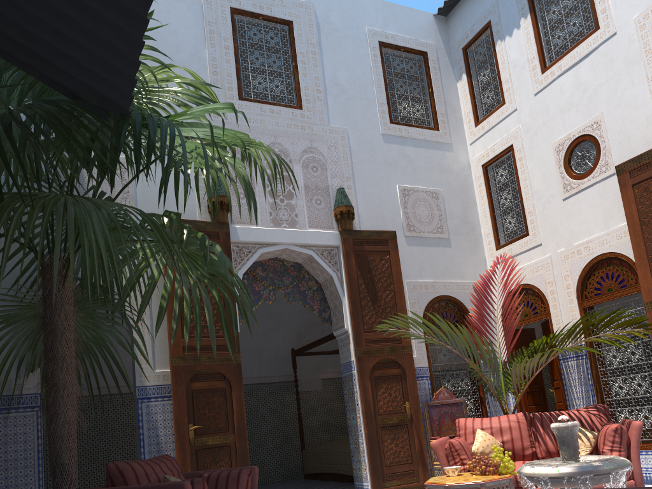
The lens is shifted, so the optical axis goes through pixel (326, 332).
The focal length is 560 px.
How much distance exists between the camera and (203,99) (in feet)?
11.0

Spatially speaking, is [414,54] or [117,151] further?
[414,54]

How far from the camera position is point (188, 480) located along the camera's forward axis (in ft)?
9.37

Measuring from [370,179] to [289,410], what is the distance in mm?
3471

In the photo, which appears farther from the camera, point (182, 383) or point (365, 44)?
point (365, 44)

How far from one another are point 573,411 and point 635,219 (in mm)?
1600

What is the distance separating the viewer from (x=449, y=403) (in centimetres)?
533

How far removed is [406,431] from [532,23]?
4.07m

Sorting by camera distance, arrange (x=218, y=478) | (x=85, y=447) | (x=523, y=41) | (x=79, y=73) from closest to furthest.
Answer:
(x=79, y=73) → (x=218, y=478) → (x=523, y=41) → (x=85, y=447)

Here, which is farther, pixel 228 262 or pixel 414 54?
pixel 414 54

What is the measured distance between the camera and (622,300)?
712 centimetres

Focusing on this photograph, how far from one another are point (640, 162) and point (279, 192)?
9.74 ft

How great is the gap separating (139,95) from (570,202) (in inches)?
147

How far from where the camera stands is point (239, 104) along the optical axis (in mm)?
5120

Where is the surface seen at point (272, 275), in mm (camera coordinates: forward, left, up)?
(5215, 503, 535)

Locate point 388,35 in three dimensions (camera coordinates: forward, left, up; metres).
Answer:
(6.07, -0.68, 3.23)

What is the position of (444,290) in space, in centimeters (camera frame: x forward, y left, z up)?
(570, -121, 43)

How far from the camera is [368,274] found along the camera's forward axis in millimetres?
5241

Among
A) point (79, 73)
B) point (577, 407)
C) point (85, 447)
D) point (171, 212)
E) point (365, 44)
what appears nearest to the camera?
point (79, 73)

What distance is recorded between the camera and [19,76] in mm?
2973

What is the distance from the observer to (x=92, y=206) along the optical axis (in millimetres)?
2214

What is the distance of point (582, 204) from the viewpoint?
4.92 meters

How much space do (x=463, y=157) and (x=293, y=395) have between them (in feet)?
12.4
